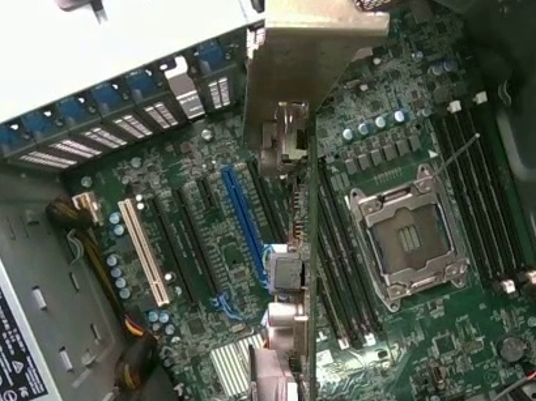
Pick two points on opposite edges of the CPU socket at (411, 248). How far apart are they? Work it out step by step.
True size ≈ 8.3 cm
Edge pixels: (392, 188), (425, 288)
Apparent size = √((425 − 392)² + (288 − 188)²) = 105 px
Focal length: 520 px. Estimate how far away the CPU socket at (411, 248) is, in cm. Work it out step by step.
Distance = focal length × true size / apparent size = 520 × 8.3 / 105 = 41.1 cm
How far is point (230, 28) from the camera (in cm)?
24.3
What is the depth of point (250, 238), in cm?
39.9
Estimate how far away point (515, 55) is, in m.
0.343
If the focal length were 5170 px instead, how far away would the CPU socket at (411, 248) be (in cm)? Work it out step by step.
Distance = focal length × true size / apparent size = 5170 × 8.3 / 105 = 408.7 cm
